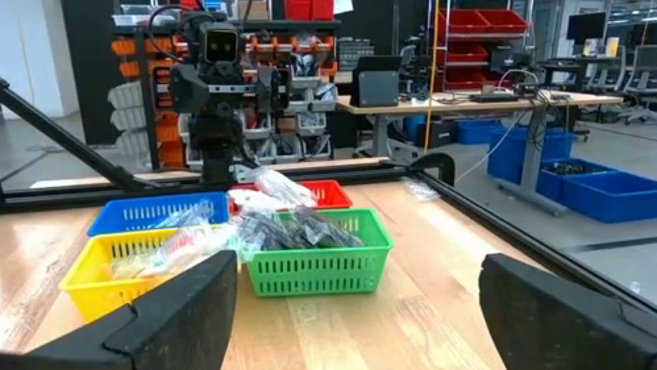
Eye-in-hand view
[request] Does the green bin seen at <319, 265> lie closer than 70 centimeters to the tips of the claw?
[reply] yes
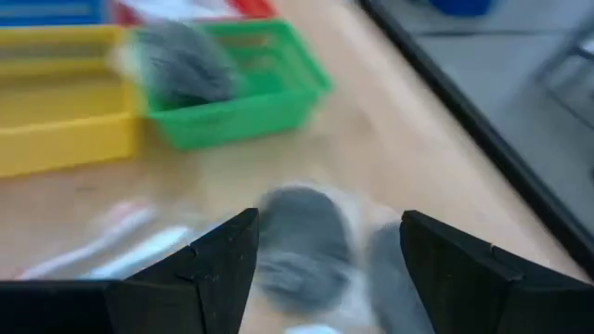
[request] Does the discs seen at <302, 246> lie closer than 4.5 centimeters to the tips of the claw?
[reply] no
